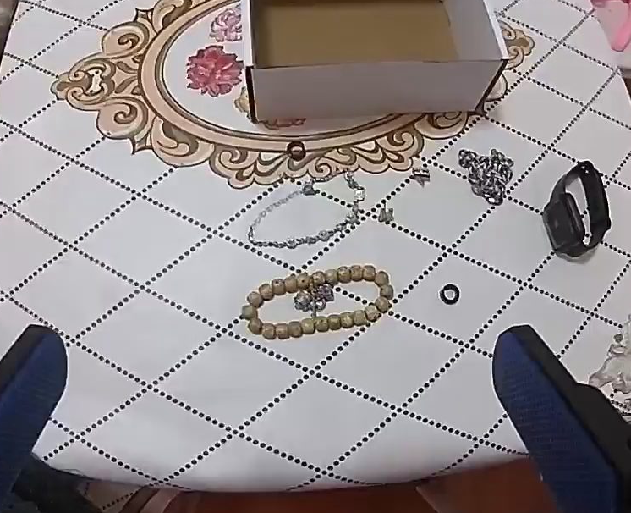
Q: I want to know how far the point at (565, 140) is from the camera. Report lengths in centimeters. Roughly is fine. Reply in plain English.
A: Seen from the camera, the point at (565, 140) lies at a depth of 39cm.
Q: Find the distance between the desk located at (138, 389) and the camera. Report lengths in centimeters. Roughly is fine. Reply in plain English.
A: The desk located at (138, 389) has a depth from the camera of 33cm.
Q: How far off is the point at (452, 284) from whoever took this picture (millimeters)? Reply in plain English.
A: The point at (452, 284) sits 355mm from the camera.
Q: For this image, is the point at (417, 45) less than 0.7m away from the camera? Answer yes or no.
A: yes
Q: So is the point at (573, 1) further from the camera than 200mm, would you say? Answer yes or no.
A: yes
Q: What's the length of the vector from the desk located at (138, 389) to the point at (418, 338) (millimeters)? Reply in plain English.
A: The real-world distance between the desk located at (138, 389) and the point at (418, 338) is approximately 189mm.
